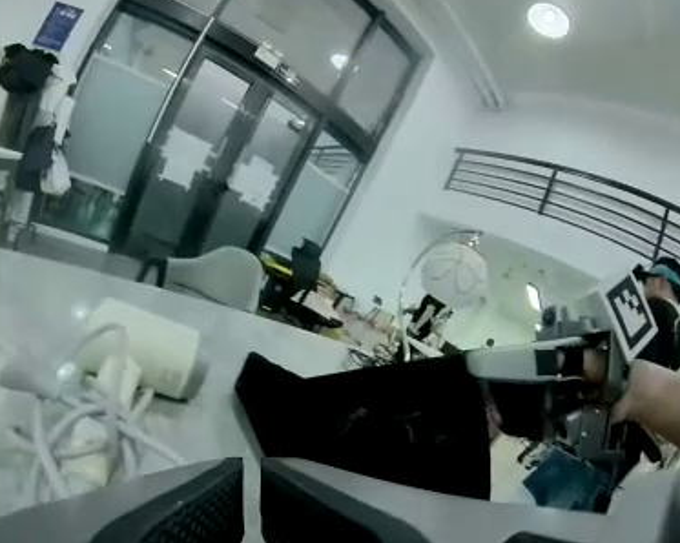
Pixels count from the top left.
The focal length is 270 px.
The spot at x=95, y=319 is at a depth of 0.17 m.
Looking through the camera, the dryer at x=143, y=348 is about 0.18 m away.
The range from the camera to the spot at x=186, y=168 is 2.59 m.
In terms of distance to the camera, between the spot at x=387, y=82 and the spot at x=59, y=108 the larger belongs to the spot at x=387, y=82.
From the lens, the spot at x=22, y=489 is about 0.06 m away.
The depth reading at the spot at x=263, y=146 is 3.04 m.
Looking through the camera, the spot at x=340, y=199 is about 3.95 m away.
